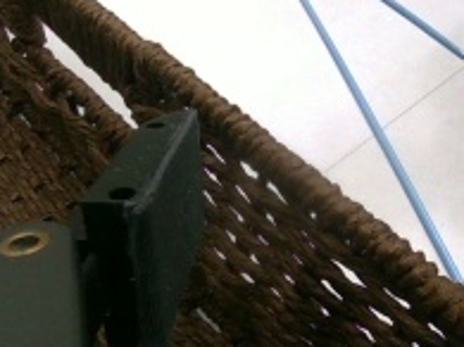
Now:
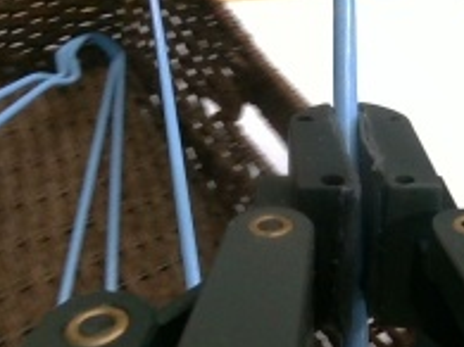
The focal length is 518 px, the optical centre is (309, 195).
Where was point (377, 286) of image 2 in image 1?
on the gripper
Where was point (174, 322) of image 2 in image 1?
on the gripper
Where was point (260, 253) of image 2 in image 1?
on the gripper
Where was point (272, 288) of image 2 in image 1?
on the gripper
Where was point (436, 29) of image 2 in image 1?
out of view
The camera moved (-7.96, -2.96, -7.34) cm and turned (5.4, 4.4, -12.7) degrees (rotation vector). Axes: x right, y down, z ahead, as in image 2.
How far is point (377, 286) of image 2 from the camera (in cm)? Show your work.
Same point in image 1: it moves with the camera, so can't triangulate
Estimated depth ≈ 9.0 cm
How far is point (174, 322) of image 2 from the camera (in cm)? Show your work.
Same point in image 1: it moves with the camera, so can't triangulate
Estimated depth ≈ 7.0 cm
